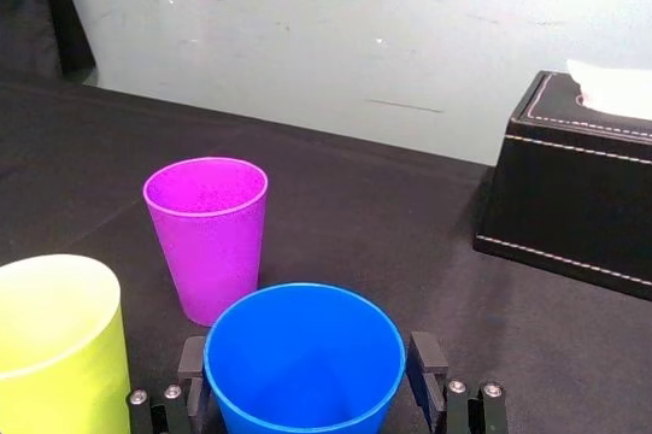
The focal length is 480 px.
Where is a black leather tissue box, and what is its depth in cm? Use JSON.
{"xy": [573, 194], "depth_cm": 28.0}
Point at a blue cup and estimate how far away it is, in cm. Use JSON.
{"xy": [305, 359], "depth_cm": 19.5}
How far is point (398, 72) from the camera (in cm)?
70.1
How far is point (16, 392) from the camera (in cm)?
14.5
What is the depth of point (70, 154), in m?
0.476
